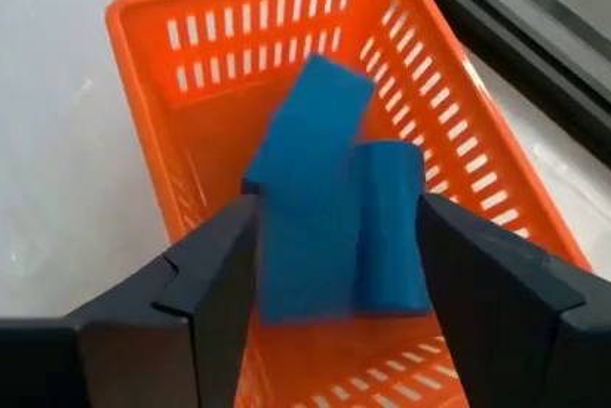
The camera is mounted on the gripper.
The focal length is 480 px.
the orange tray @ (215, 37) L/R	left
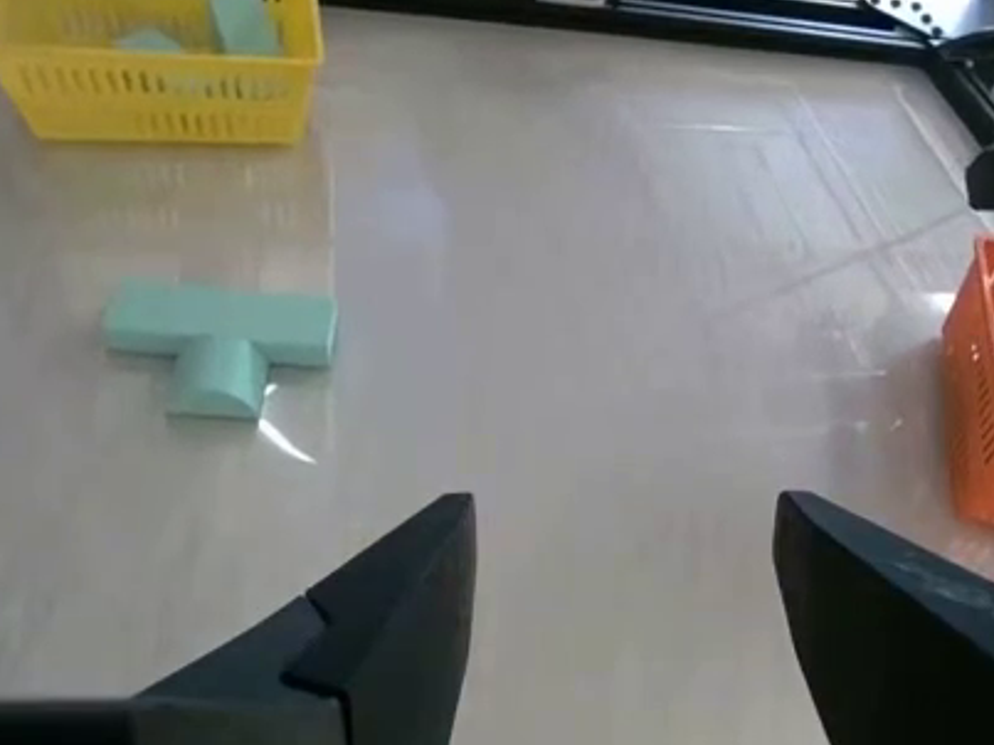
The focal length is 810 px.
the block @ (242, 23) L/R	left
